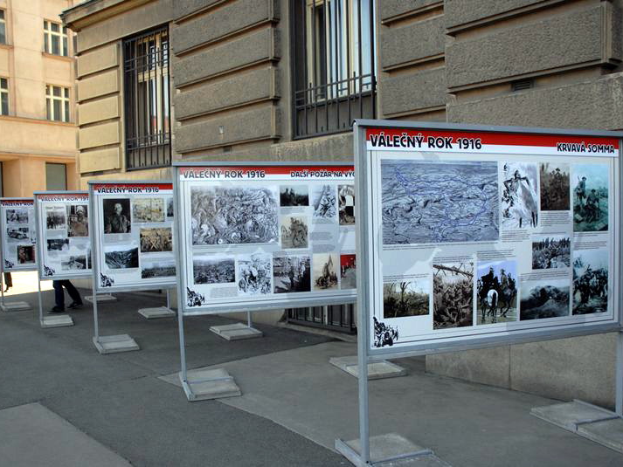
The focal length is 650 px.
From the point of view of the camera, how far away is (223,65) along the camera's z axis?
10.6 metres

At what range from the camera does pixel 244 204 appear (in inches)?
249

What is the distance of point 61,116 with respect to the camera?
36.4m

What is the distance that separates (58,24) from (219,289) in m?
35.3

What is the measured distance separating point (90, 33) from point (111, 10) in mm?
1116

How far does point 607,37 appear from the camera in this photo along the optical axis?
5.35 meters

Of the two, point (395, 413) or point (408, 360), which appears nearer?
point (395, 413)

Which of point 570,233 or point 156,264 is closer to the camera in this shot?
point 570,233

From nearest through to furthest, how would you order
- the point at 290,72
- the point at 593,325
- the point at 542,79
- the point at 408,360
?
1. the point at 593,325
2. the point at 542,79
3. the point at 408,360
4. the point at 290,72

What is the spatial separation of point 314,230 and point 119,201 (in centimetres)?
323

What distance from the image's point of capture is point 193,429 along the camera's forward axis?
5.13m

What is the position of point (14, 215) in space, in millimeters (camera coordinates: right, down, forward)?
(-5780, -357, 12590)

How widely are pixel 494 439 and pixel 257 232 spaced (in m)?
2.91

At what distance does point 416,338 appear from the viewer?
14.1 ft

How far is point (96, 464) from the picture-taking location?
442 centimetres

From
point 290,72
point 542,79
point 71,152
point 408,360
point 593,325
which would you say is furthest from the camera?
point 71,152

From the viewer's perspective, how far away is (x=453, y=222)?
4.38 metres

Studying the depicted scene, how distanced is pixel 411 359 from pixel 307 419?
8.30ft

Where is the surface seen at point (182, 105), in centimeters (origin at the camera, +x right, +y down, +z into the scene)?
(-233, -232, 1166)

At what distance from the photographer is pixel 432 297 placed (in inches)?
171

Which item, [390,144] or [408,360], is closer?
[390,144]

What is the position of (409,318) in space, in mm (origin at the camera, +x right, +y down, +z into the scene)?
(646, 559, 4264)

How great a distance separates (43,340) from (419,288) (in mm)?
6520
